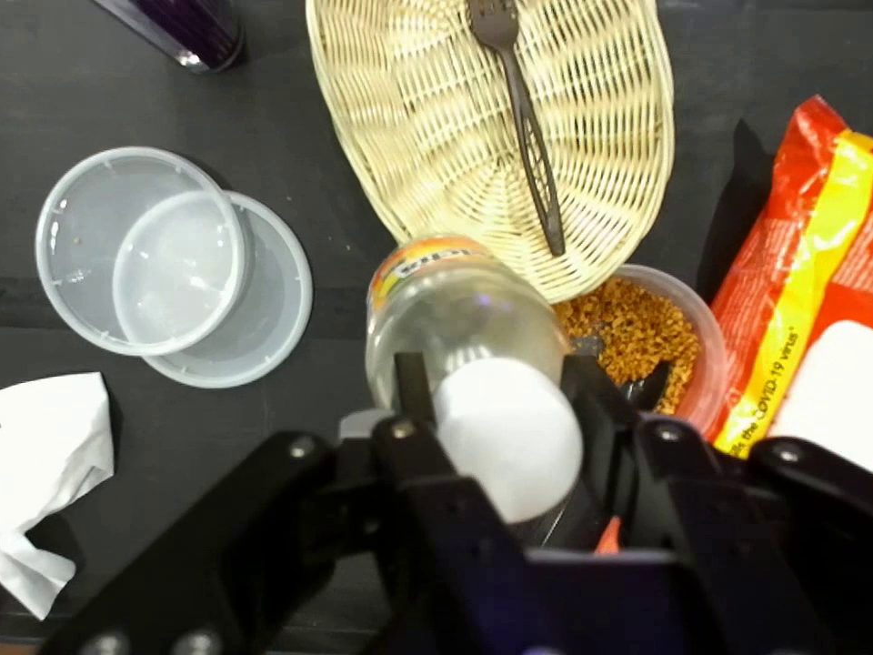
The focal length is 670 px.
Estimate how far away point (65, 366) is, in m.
0.415
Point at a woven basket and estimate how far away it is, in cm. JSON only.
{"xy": [411, 80], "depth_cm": 37.7}
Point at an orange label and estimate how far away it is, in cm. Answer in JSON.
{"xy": [427, 253], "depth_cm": 21.5}
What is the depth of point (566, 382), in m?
0.167
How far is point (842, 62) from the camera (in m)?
0.372
